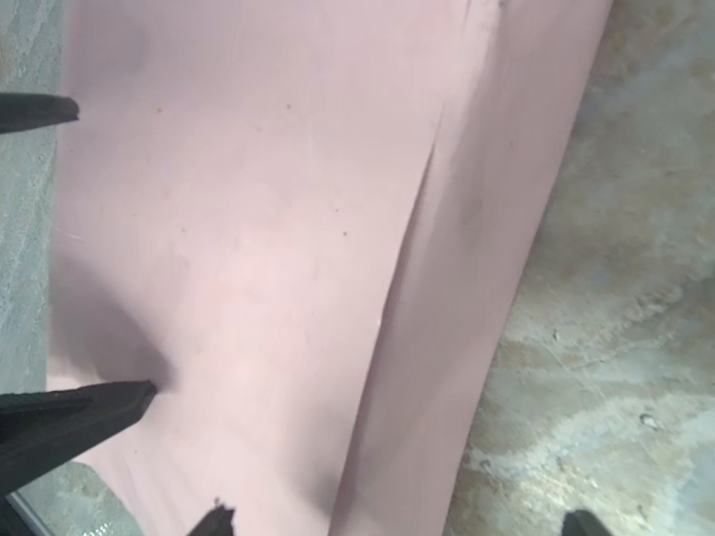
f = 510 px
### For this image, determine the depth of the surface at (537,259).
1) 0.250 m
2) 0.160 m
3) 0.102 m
2) 0.160 m

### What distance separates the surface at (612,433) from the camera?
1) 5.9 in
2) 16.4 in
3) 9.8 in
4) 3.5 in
1) 5.9 in

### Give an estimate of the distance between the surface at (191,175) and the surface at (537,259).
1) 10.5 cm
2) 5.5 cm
1) 10.5 cm

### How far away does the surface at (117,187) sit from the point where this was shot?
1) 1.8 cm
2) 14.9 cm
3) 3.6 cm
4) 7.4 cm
2) 14.9 cm

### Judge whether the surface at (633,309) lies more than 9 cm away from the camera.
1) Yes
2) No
1) Yes

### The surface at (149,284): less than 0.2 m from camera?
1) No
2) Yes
2) Yes

